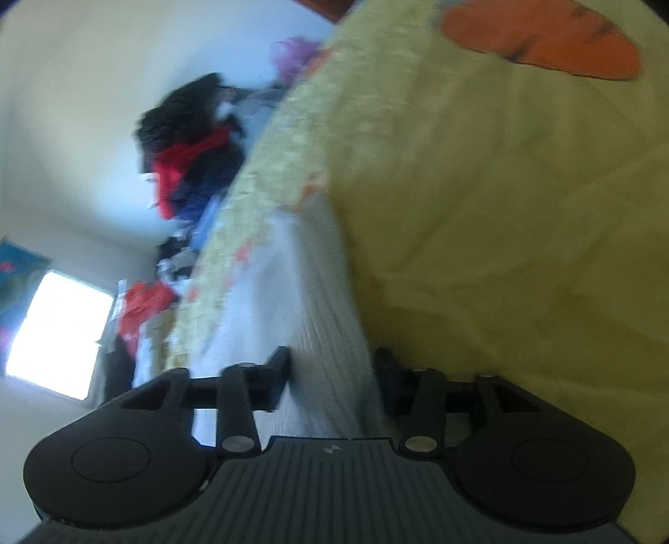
Question: What's the depth to pixel column 397, row 396?
1: 9 centimeters 2: 16 centimeters
Answer: 1

Question: Which would the camera see as farther away: pixel column 382, row 204 or pixel column 126, row 400?
1: pixel column 126, row 400 2: pixel column 382, row 204
Answer: 2

Question: camera to pixel column 292, row 178 distance pls
1: 88 centimeters 2: 22 centimeters 3: 35 centimeters 4: 56 centimeters
Answer: 3

